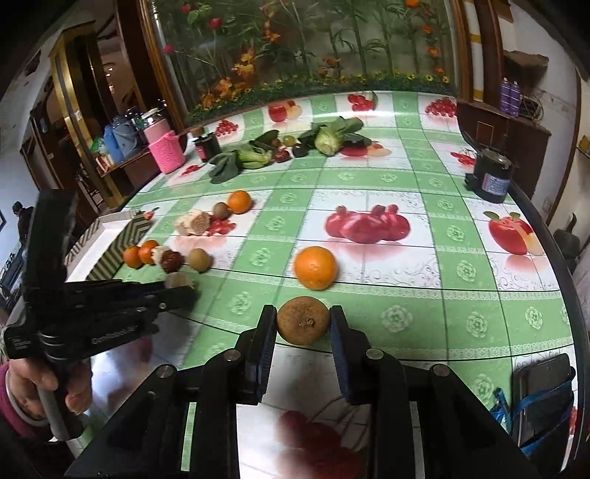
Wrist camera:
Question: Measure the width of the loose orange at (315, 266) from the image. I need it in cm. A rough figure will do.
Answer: 3

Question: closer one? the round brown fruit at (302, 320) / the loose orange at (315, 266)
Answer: round brown fruit

